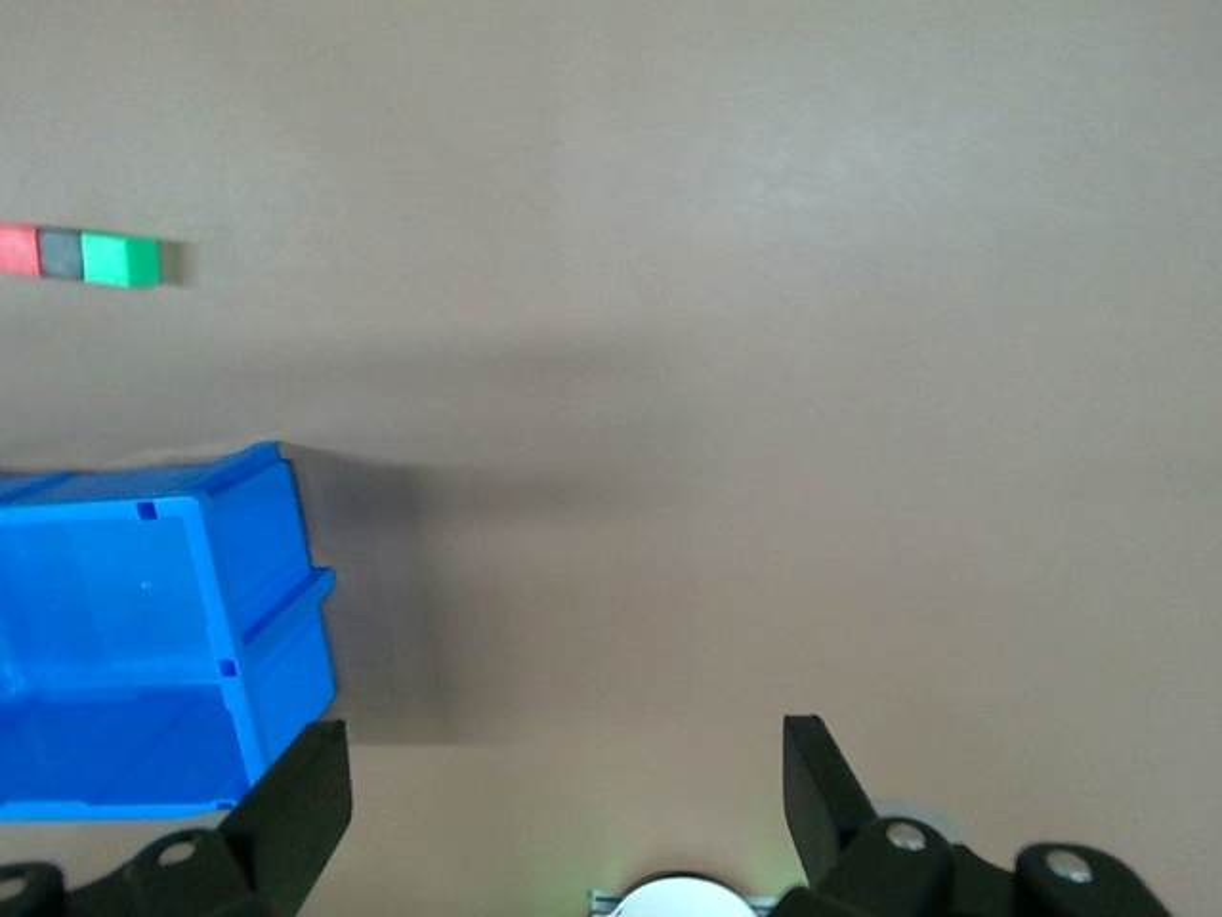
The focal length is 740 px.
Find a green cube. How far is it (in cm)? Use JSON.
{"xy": [121, 260], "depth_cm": 54.0}
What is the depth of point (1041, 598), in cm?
59.1
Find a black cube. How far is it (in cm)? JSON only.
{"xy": [62, 253], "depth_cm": 54.3}
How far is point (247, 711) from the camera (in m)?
0.508
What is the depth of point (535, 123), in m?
0.525
